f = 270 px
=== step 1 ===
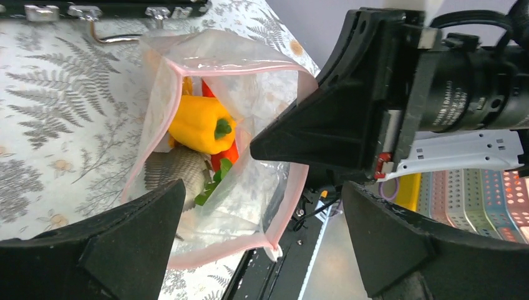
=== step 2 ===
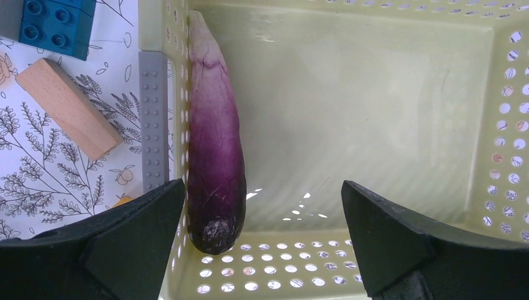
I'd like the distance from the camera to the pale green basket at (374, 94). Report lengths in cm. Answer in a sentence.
The distance between the lens and the pale green basket at (374, 94) is 23.7 cm.
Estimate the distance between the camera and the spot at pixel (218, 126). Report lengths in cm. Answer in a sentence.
In camera coordinates, the spot at pixel (218, 126) has a depth of 18.5 cm.
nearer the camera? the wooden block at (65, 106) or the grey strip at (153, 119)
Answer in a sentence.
Between the wooden block at (65, 106) and the grey strip at (153, 119), the one more in the foreground is the grey strip.
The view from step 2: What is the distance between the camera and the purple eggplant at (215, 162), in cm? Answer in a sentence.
The estimated depth of the purple eggplant at (215, 162) from the camera is 18.6 cm.
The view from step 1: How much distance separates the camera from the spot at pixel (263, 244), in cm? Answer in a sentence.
Seen from the camera, the spot at pixel (263, 244) lies at a depth of 21.7 cm.
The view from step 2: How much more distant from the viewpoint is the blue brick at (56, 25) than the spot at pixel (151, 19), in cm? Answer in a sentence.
How much farther the blue brick at (56, 25) is than the spot at pixel (151, 19) from the camera: 5.3 cm.
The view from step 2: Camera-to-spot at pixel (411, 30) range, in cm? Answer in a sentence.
Seen from the camera, the spot at pixel (411, 30) lies at a depth of 23.2 cm.
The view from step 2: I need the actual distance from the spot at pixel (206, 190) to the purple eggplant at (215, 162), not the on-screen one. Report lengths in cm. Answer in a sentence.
The segment joining the spot at pixel (206, 190) and the purple eggplant at (215, 162) has a length of 2.0 cm.
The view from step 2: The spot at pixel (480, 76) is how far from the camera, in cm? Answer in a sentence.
The camera sees the spot at pixel (480, 76) at a depth of 24.8 cm.
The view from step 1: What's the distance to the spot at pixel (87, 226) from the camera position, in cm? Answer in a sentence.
In camera coordinates, the spot at pixel (87, 226) has a depth of 8.2 cm.
